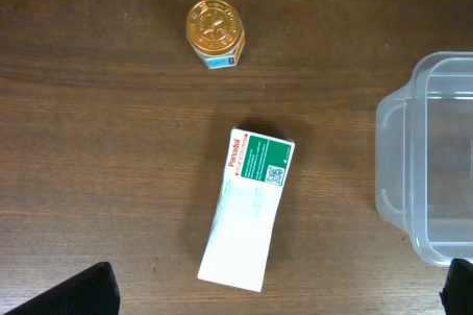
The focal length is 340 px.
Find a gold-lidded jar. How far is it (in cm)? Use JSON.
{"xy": [215, 28], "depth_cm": 24.2}
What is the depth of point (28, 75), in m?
0.28
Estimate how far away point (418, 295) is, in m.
0.31
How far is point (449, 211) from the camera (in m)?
0.31
